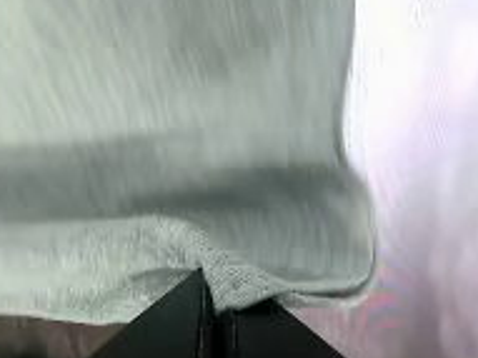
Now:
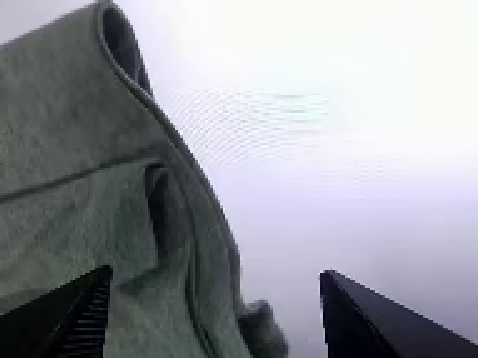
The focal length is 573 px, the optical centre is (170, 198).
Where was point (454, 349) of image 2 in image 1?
on the gripper
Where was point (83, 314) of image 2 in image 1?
on the gripper
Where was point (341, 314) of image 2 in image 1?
on the gripper
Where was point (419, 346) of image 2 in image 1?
on the gripper
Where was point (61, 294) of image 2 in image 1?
on the gripper
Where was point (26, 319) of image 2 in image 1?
on the gripper
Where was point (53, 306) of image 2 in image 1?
on the gripper
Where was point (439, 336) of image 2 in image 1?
on the gripper
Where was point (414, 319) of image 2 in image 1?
on the gripper
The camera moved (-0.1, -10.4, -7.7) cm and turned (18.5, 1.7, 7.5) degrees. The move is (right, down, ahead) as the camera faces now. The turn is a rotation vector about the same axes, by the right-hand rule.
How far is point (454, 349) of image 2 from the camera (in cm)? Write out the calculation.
Match in image 1: it moves with the camera, so can't triangulate
Estimated depth ≈ 10.9 cm
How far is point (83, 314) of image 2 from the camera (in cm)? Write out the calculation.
Match in image 1: it moves with the camera, so can't triangulate
Estimated depth ≈ 14.0 cm
